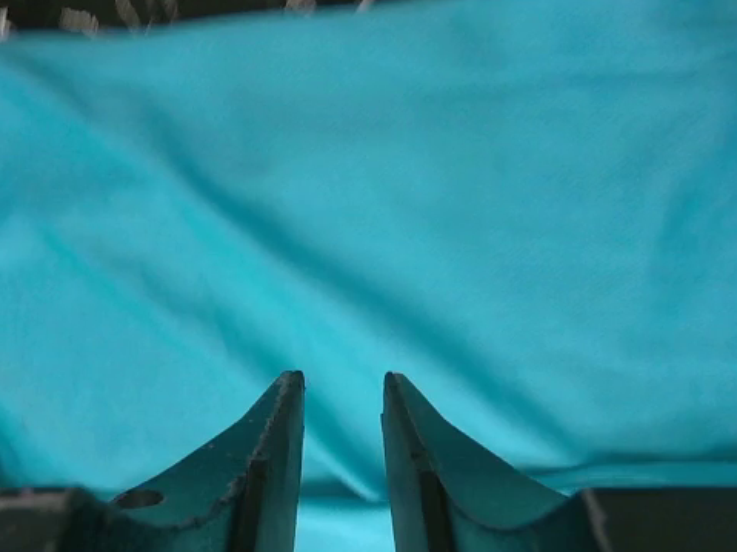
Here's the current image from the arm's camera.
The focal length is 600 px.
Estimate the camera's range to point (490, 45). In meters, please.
About 0.207 m.

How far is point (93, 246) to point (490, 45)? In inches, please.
About 6.6 in, straight-line.

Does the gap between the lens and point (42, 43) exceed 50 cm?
no

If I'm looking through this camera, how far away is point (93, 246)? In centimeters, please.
Looks like 24.0 cm.

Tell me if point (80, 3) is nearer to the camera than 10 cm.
no

